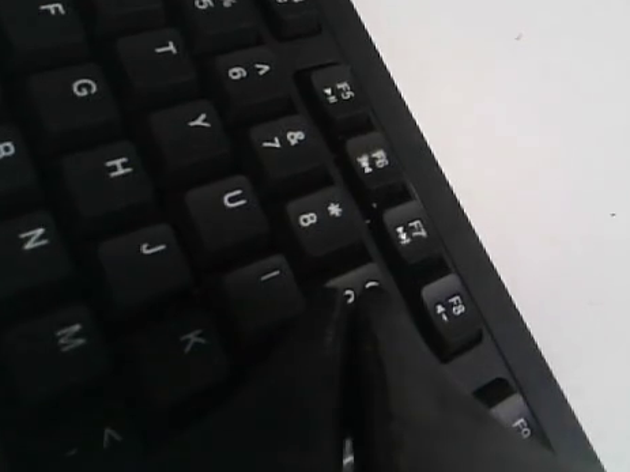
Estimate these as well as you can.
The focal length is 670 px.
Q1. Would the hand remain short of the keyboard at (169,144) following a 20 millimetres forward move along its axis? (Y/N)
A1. Y

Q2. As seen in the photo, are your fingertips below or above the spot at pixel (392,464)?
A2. above

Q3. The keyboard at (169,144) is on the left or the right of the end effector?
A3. left

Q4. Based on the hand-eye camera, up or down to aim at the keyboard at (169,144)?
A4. up

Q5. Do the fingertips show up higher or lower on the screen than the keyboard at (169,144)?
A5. lower

